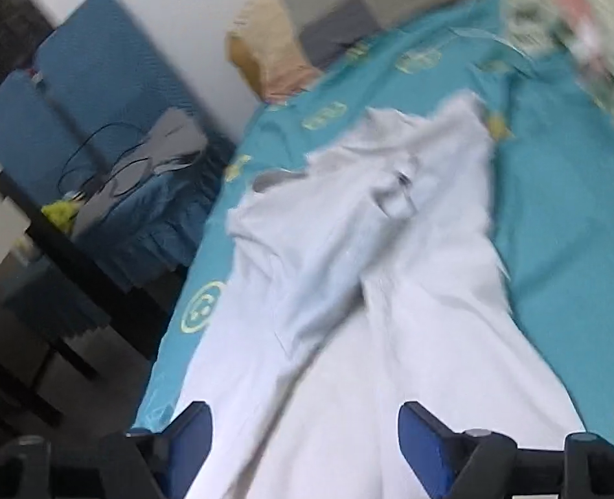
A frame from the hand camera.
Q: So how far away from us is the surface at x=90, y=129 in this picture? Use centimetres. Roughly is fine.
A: 139 centimetres.
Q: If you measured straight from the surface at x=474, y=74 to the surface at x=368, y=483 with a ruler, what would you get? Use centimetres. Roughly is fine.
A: 54 centimetres.
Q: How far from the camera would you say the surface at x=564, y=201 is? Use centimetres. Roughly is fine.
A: 37 centimetres.
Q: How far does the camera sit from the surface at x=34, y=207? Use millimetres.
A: 851 millimetres.
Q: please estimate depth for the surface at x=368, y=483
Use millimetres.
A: 259 millimetres.
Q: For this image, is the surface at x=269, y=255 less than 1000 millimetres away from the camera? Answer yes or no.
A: Yes.
